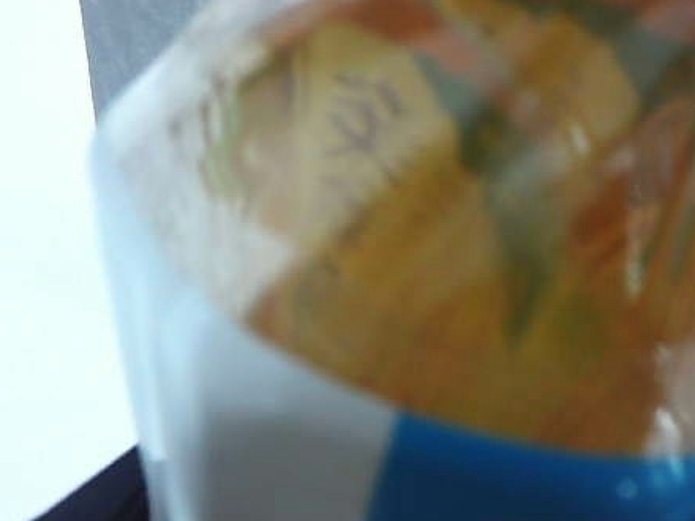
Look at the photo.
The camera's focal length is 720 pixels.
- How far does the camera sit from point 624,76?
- 7.1 inches.
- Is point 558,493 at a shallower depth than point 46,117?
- Yes.
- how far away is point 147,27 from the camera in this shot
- 20.1 inches.
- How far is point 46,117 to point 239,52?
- 18.3 inches.
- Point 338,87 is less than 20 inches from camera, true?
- Yes.
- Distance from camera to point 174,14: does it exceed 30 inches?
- No.
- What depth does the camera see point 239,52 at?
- 9.3 inches.
